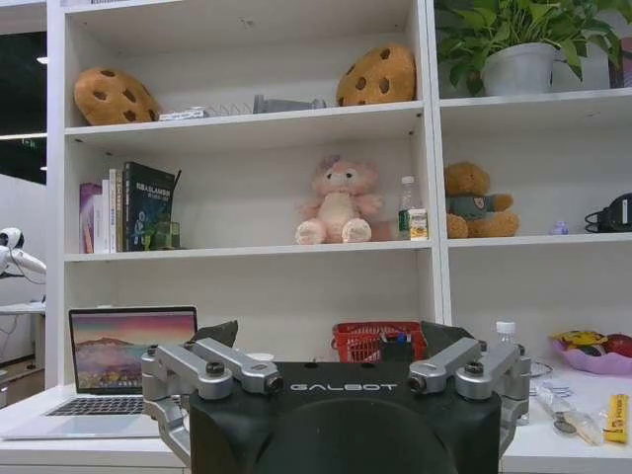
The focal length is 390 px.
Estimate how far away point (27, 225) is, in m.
4.67
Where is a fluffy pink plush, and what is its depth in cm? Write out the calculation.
Position in the image: (337, 216)
Edge pixels: (314, 198), (376, 213)
Size in the image = √((376 - 314)² + (213 - 198)²) = 64 px
Physical size ≈ 18.8 cm
Depth = focal length × physical size / size in the image = 390 × 18.8 / 64 = 114.6 cm
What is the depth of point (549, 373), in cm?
92.3
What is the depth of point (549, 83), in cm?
99.0
